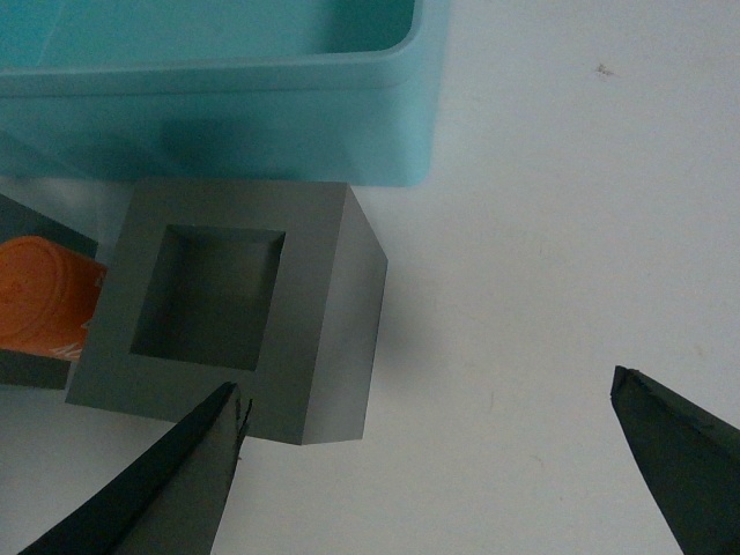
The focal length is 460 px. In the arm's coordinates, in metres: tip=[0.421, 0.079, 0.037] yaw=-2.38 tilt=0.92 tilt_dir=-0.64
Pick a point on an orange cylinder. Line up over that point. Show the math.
Orange cylinder: at (50, 283)
Spot straight below the gripper: (442, 429)
Error right in the picture ~ -0.153 m
Error up in the picture ~ 0.051 m
Picture right, in the arm's axes = (cos(yaw), sin(yaw)) = (cos(-2.38), sin(-2.38)) = (-0.724, -0.690)
Picture up, in the arm's axes = (-sin(yaw), cos(yaw)) = (0.690, -0.724)
Move = error right * picture right + error up * picture up = -0.153 * (-0.724, -0.690) + 0.051 * (0.690, -0.724) = (0.146, 0.069) m
Target = tip + move = (0.421, 0.079) + (0.146, 0.069) = (0.567, 0.148) m
Length of the move = sqrt(0.146**2 + 0.069**2) = 0.161 m
Lined up to begin with (within 0.02 m)? 0.161 >= 0.02, so no
